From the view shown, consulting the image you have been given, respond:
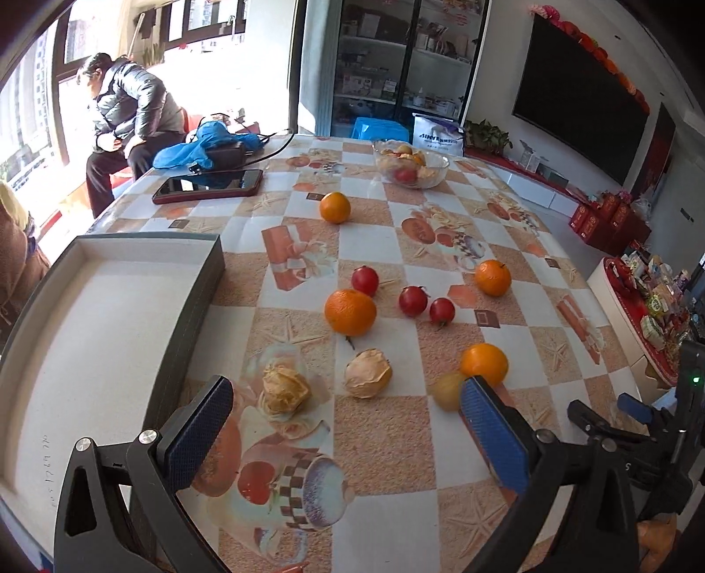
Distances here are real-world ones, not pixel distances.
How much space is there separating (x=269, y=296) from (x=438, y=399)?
5.79 inches

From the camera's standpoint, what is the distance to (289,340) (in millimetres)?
187

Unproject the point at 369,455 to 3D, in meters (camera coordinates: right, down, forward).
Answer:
(0.014, 0.092, 0.141)

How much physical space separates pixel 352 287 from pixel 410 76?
1.866m

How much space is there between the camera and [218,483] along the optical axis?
0.380 feet

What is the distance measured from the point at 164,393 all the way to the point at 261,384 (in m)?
0.064

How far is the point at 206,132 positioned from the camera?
13.20 inches

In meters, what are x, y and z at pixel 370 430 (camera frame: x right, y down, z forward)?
(0.015, 0.080, 0.152)

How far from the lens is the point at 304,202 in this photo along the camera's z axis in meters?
0.312

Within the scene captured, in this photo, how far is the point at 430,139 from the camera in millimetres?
1392

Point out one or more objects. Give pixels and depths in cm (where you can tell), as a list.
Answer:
- phone [207, 185]: 31.7 cm
- orange [485, 363]: 16.2 cm
- grey tray [110, 335]
- yellow-brown fruit [447, 390]: 15.4 cm
- blue bag [207, 146]: 33.8 cm

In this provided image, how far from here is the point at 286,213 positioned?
0.959 feet

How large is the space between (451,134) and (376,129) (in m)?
0.524

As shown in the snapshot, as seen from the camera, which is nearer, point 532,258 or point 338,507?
point 338,507

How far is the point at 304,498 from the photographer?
120 mm

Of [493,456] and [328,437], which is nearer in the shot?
[493,456]

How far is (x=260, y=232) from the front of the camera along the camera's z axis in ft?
0.869

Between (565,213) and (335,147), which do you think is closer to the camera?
(335,147)
